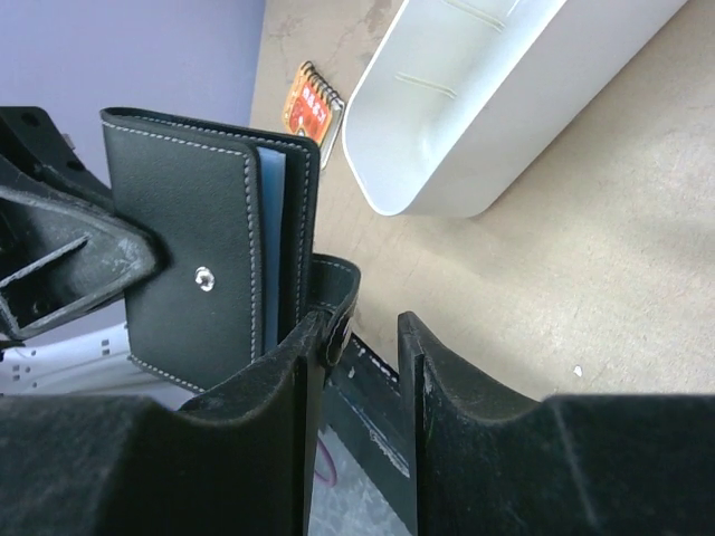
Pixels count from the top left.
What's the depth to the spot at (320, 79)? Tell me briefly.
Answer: I'd estimate 48.3 cm.
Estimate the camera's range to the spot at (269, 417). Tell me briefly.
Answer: 6.5 cm, roughly.
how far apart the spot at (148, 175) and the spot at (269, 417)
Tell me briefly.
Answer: 11.7 cm or so.
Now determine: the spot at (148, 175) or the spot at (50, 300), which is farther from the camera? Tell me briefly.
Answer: The farther one is the spot at (50, 300).
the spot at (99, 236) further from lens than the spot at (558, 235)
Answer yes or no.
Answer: no
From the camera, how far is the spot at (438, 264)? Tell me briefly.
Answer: It's about 35.8 cm away.
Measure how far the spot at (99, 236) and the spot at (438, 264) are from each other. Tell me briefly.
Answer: 25.1 cm
